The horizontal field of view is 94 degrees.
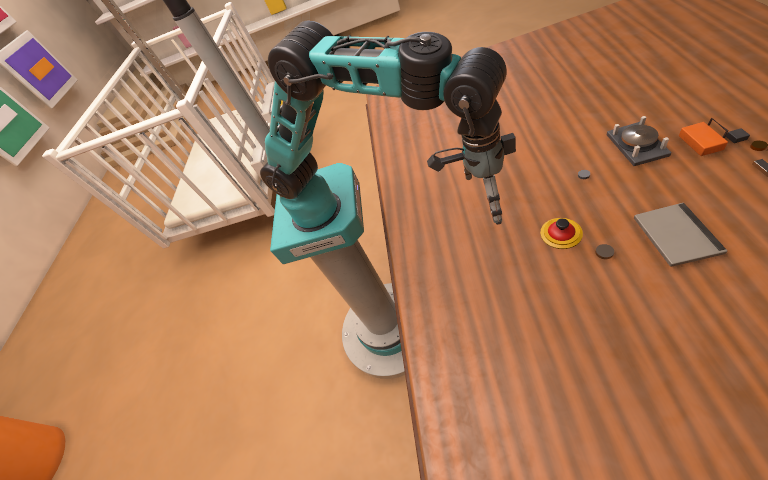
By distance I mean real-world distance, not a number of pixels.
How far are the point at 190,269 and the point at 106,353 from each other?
0.689m

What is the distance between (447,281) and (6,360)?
3250 mm

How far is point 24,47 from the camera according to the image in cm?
320.3

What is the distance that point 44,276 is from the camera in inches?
117.22

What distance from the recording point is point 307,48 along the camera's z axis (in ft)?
1.897

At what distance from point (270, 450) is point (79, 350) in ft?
5.451

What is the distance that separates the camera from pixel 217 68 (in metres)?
0.896

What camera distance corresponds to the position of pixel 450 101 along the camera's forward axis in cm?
51.0

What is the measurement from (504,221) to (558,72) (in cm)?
76.1

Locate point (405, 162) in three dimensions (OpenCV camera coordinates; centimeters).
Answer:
(8.0, -29.0, 134.5)

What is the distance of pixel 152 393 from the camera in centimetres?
197.9

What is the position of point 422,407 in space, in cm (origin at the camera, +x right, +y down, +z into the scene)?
(8.8, 38.3, 82.1)

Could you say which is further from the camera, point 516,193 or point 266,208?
point 266,208

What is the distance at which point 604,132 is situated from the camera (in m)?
1.152

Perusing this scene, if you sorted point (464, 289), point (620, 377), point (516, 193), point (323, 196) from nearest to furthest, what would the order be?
point (620, 377) < point (464, 289) < point (323, 196) < point (516, 193)

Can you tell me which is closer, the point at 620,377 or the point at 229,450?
the point at 620,377

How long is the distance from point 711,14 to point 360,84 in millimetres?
1595

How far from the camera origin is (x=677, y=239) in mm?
867

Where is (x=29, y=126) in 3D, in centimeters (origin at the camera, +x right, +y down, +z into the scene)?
(-301.9, -96.7, 306.1)

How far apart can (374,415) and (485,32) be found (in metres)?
3.294

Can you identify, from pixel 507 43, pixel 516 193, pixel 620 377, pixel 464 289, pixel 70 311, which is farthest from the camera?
pixel 70 311

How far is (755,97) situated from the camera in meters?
1.064

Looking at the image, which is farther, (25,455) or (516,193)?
(25,455)
